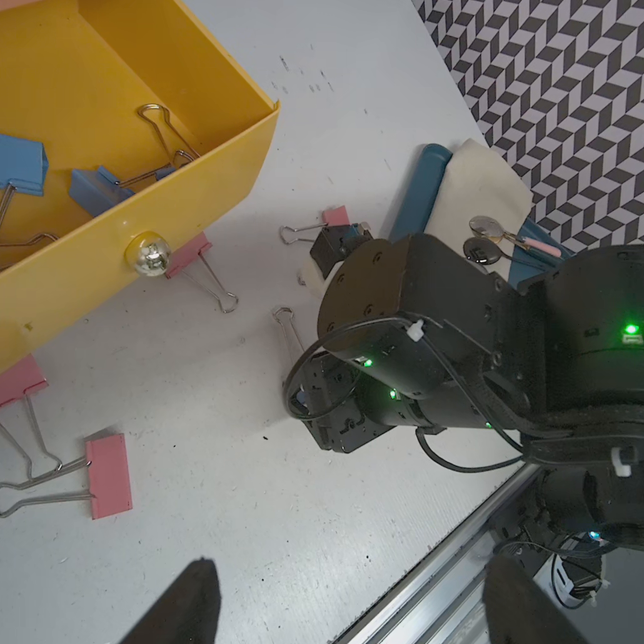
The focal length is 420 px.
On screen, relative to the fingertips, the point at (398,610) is lower.
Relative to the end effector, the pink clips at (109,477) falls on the left.
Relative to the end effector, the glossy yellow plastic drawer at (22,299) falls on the left.
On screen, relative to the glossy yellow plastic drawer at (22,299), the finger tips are lower.
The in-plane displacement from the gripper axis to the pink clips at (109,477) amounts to 16.0 centimetres left and 13.5 centimetres down.
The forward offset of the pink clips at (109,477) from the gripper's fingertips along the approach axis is 16.1 centimetres.
